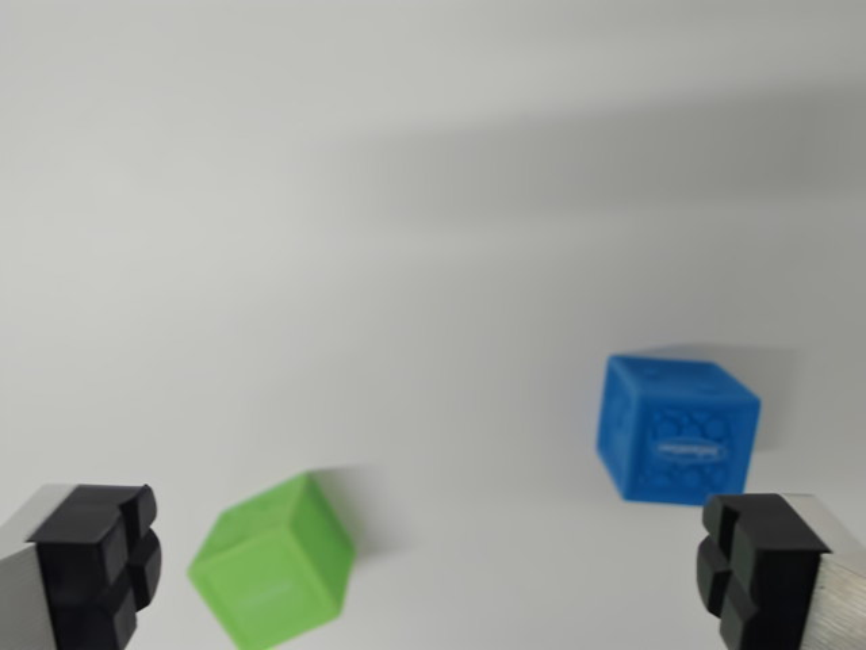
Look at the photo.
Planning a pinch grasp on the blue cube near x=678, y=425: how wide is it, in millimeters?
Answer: Approx. 70 millimeters.
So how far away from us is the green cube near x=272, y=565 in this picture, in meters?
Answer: Approx. 0.319 meters.
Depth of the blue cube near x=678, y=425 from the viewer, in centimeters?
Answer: Approx. 29.9 centimeters.
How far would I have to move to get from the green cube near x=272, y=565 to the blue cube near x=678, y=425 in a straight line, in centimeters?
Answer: Approx. 19.4 centimeters.
